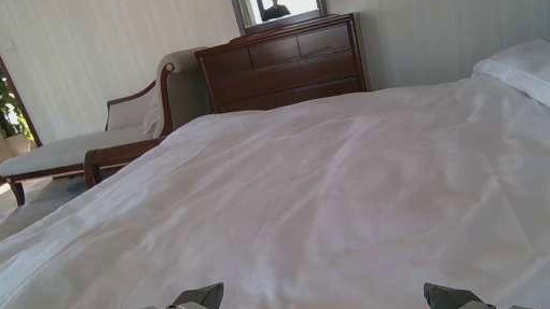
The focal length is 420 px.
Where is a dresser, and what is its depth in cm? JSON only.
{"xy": [311, 59], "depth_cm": 290.4}
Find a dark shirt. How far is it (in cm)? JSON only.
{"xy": [277, 11], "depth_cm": 324.0}
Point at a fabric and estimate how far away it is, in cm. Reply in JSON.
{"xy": [64, 153], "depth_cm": 331.9}
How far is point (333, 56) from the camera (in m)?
2.87
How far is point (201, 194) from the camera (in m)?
0.79
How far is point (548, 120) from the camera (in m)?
0.74
